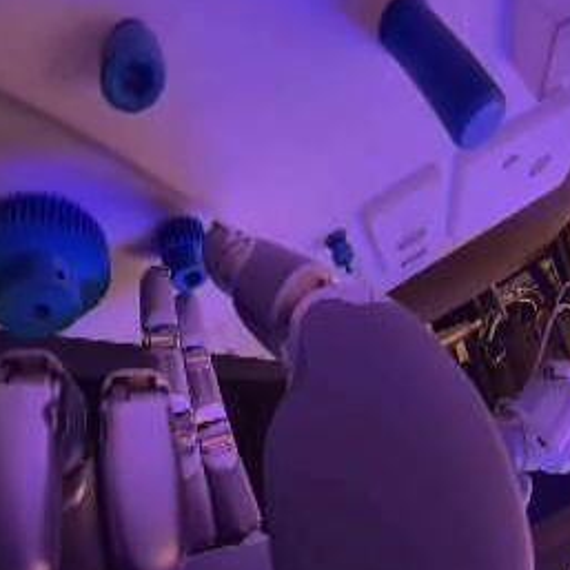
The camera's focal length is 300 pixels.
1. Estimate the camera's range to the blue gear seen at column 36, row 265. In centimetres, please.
The depth is 8.1 centimetres.
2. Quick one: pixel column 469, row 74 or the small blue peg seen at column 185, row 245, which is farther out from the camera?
The small blue peg seen at column 185, row 245 is further.
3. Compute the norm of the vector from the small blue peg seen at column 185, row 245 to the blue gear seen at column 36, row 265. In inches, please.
Straight line: 2.4 inches.
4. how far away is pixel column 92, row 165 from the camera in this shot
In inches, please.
Close to 3.4 inches.
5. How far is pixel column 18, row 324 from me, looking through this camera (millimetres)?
Roughly 89 millimetres.
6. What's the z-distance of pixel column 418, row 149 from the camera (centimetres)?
Roughly 14.6 centimetres from the viewpoint.
